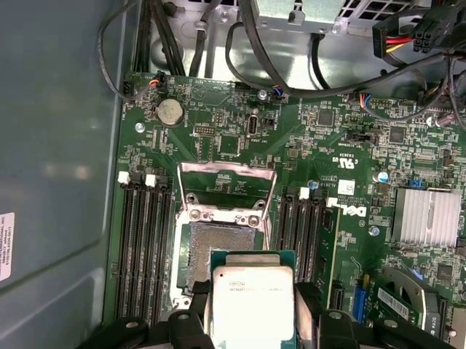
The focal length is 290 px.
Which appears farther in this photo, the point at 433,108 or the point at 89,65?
the point at 433,108

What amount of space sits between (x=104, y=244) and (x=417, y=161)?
0.259m

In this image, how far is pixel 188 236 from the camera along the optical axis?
0.229 m

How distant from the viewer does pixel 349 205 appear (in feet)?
0.754

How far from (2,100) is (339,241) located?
0.228 meters

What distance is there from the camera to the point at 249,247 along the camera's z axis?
22.8cm

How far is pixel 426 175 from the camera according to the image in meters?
0.228

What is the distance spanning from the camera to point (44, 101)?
0.141 m

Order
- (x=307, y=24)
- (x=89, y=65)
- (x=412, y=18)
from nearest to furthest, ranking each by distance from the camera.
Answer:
(x=307, y=24), (x=89, y=65), (x=412, y=18)

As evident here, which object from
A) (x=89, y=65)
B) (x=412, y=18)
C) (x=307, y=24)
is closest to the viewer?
(x=307, y=24)

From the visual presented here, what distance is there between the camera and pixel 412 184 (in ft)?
0.741

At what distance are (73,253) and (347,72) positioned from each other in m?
0.250

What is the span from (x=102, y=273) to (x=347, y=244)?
0.198 metres

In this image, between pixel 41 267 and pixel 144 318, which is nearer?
pixel 41 267

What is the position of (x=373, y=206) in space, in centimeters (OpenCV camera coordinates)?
(11.3, 2.3, 22.9)

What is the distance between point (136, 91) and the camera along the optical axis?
0.750ft

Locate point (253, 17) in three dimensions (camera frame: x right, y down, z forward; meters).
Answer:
(0.011, -0.088, 0.157)

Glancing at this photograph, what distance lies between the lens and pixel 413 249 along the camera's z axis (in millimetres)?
229

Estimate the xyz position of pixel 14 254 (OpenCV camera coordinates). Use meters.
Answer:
(-0.102, 0.036, 0.132)

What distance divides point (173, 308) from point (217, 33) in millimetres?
231

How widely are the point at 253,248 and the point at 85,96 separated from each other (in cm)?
16.1

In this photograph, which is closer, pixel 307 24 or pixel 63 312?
pixel 307 24

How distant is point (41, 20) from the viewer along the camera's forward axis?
13.3 cm
